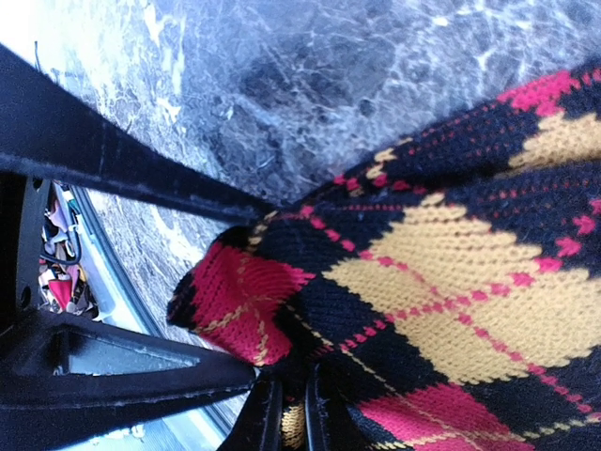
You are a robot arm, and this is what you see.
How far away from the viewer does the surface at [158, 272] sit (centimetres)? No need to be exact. Approximately 18 centimetres.
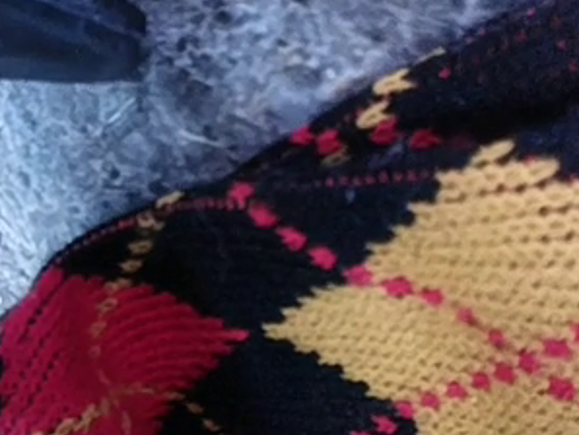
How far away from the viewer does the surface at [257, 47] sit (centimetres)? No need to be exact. Approximately 7 centimetres.
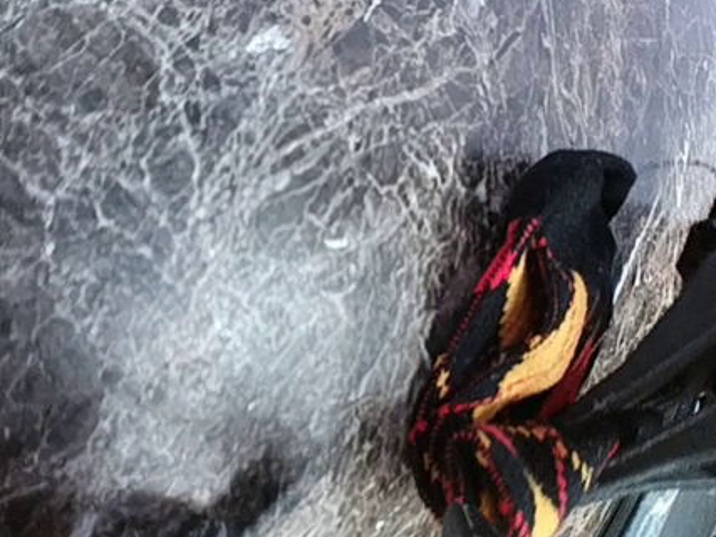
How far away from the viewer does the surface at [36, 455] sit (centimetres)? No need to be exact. Approximately 7 centimetres.
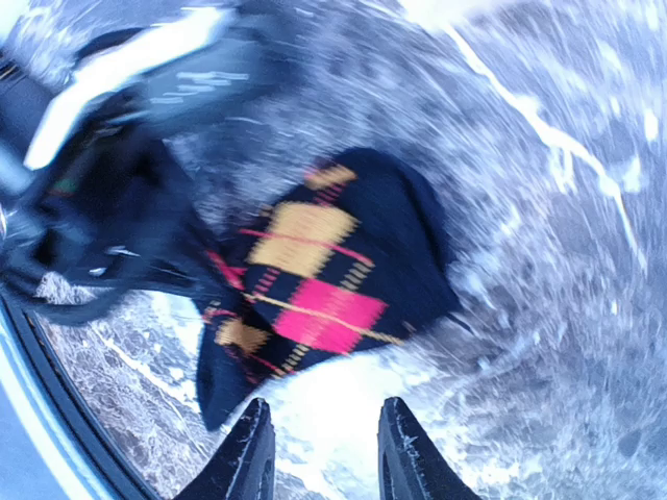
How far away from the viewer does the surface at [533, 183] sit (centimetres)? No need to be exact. Approximately 15 centimetres.
